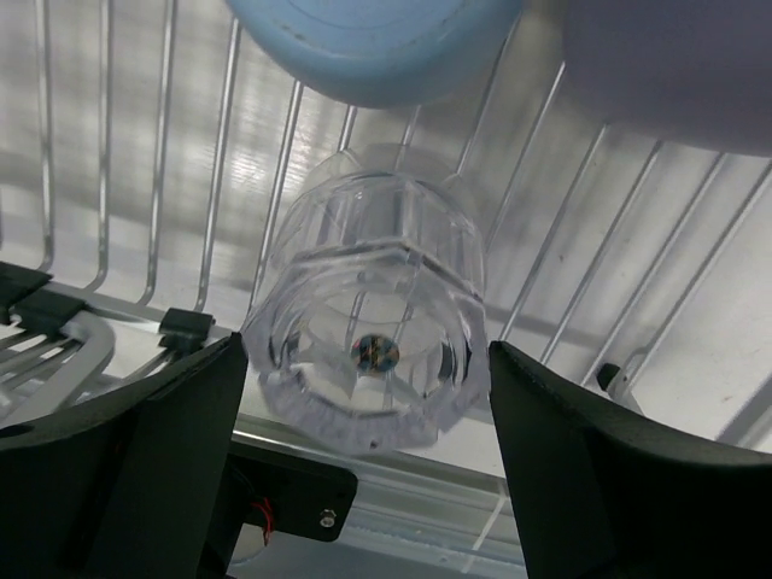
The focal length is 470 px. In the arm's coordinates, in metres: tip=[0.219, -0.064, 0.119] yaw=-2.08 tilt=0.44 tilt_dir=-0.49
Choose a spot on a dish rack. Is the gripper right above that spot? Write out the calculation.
Dish rack: at (162, 145)
Where the gripper would land: (365, 348)
Offset right in the picture ≈ -0.107 m
Offset up in the picture ≈ 0.044 m
Picture right, in the arm's axes = (cos(yaw), sin(yaw)) = (cos(-2.08), sin(-2.08)) = (-0.487, -0.873)
Picture up, in the arm's axes = (-sin(yaw), cos(yaw)) = (0.873, -0.487)
Move = offset right × picture right + offset up × picture up = -0.107 × (-0.487, -0.873) + 0.044 × (0.873, -0.487) = (0.091, 0.072) m
Goal = tip + move = (0.219, -0.064) + (0.091, 0.072) = (0.310, 0.008) m
Distance to move = √(0.091² + 0.072²) = 0.116 m
Lined up (within 0.02 m)? 0.116 ≥ 0.02, so no
